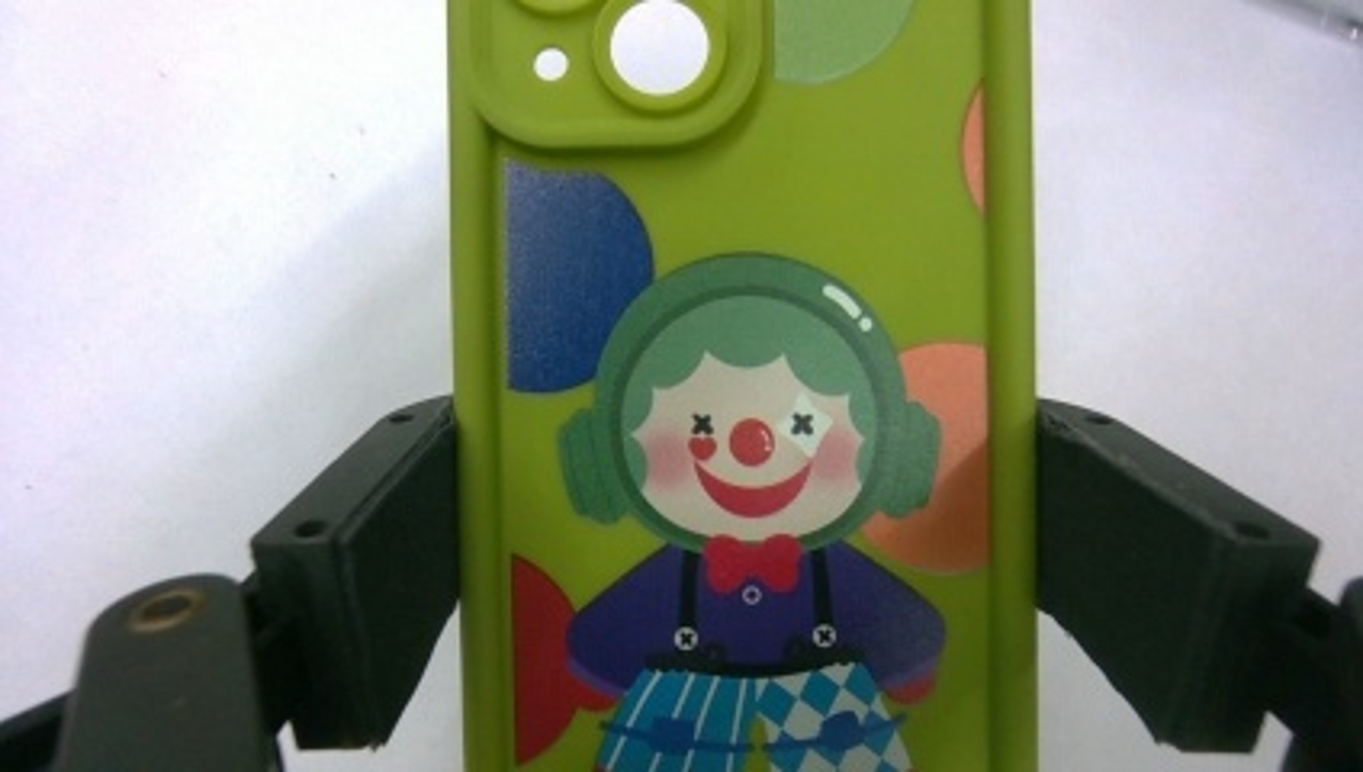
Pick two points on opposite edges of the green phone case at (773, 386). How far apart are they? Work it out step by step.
True size ≈ 6.8 cm
Endpoints: (458, 386), (1033, 386)
Size in the image = 1033 - 458 = 575 px
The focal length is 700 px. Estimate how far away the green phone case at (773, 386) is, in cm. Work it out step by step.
Distance from the camera = focal length × true size / size in the image = 700 × 6.8 / 575 = 8.3 cm
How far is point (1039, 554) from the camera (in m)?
0.08
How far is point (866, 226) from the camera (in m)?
0.08
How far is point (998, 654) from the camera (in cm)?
8.4
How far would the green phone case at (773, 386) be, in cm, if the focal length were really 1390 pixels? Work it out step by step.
Distance from the camera = focal length × true size / size in the image = 1390 × 6.8 / 575 = 16.4 cm
